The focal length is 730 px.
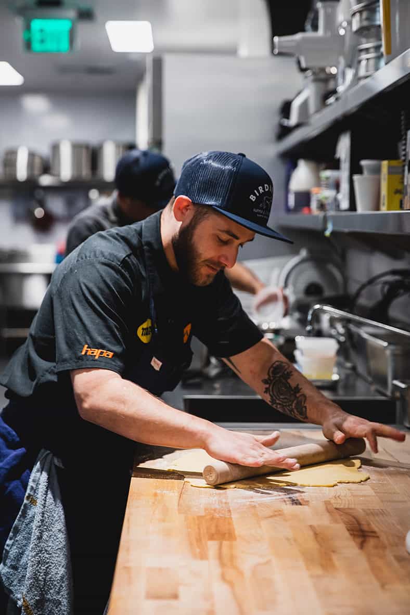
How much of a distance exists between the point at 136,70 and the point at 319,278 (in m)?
4.31

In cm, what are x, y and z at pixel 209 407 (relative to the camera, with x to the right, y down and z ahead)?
(2, 33, 243)

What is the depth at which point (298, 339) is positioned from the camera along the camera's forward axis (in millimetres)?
2717

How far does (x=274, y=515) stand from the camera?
1354 millimetres

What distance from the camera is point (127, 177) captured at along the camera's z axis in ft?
9.72

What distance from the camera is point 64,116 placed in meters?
8.46

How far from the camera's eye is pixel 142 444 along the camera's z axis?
1.78m

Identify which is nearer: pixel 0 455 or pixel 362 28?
pixel 0 455

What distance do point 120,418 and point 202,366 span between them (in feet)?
4.11

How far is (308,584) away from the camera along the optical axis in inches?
42.8

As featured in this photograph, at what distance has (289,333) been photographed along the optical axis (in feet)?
10.1

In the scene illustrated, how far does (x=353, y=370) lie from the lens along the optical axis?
9.30ft

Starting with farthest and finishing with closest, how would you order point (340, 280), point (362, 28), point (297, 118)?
point (340, 280), point (297, 118), point (362, 28)

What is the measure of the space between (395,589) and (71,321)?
2.75 feet

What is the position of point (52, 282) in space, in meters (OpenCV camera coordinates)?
(-0.35, -0.06, 1.69)

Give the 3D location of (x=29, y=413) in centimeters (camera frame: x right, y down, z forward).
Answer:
(-42, 26, 176)

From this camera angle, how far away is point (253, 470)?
5.03 ft

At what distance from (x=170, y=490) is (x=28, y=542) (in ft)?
1.29

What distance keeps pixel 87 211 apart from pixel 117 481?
1815 mm

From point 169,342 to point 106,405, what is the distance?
1.19ft

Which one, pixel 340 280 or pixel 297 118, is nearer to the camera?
pixel 297 118

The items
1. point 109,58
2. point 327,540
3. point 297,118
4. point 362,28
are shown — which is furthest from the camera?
point 109,58

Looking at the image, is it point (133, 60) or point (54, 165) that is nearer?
point (133, 60)
